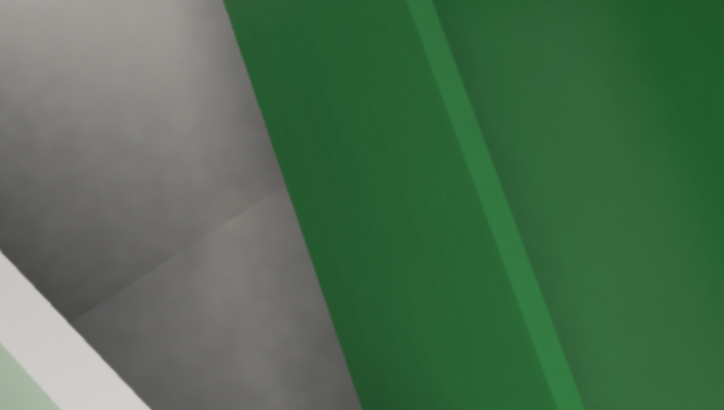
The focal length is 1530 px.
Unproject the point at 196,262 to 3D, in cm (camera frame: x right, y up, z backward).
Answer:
(-5.4, -1.9, -51.0)

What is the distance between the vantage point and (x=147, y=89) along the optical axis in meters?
0.453

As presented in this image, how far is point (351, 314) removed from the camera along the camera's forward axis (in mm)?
325

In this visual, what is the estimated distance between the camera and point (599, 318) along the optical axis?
0.364 m

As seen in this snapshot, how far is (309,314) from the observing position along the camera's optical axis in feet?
1.623

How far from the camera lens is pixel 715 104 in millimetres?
408

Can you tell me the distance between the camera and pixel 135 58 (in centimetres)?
44.1

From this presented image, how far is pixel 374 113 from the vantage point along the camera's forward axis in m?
0.304

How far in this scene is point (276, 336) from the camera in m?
0.489

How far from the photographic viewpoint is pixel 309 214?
0.331 metres
